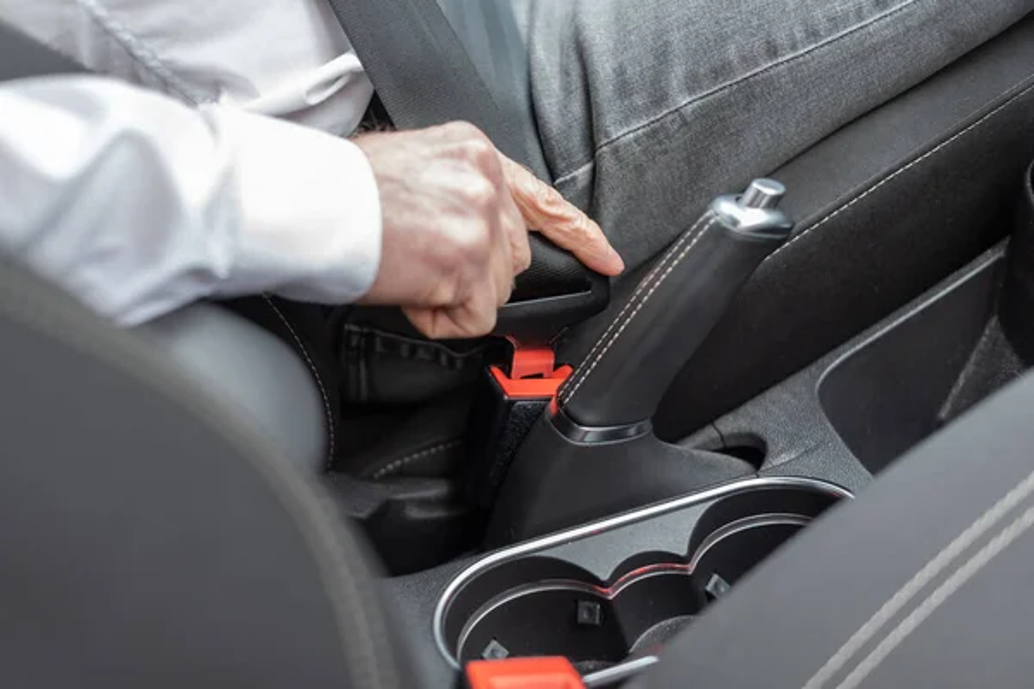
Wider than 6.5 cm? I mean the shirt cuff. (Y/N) Y
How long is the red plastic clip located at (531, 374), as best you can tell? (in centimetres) roughly 3.8 cm
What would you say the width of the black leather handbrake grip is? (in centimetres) roughly 3.8 cm
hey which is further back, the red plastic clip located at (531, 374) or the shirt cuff the red plastic clip
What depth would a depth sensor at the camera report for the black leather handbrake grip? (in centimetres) roughly 75.5 cm
